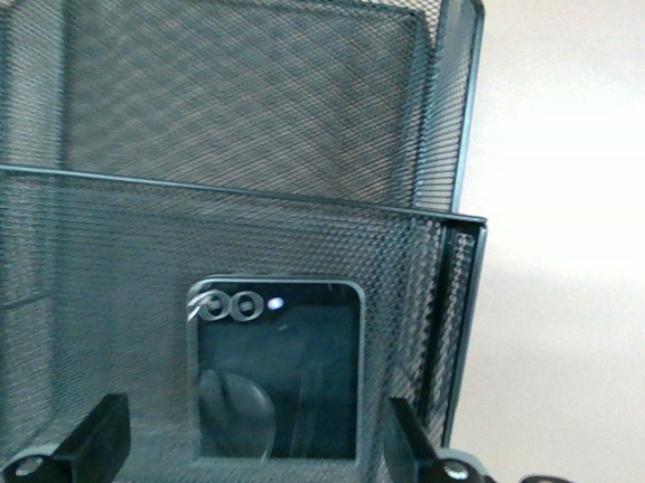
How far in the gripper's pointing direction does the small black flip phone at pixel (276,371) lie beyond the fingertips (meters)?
About 0.021 meters along the axis.
